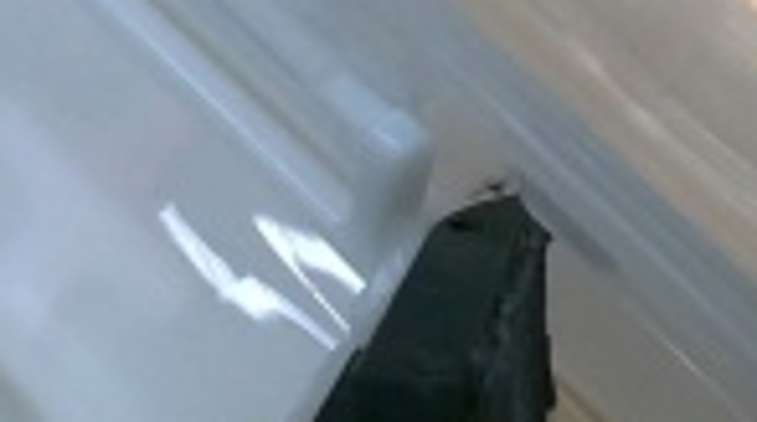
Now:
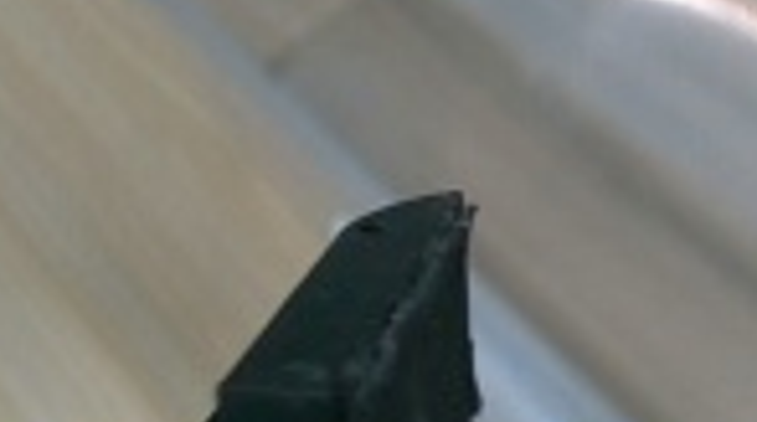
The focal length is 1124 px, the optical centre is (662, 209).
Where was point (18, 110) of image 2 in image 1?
out of view
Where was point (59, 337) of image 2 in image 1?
out of view
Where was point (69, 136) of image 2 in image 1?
out of view
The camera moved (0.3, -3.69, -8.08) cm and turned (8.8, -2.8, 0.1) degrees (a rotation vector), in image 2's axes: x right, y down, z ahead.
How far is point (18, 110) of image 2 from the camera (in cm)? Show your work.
Same point in image 1: out of view, so can't triangulate
Estimated depth: about 32.4 cm
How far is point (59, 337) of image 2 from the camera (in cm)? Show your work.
Same point in image 1: out of view, so can't triangulate
Estimated depth: about 28.9 cm
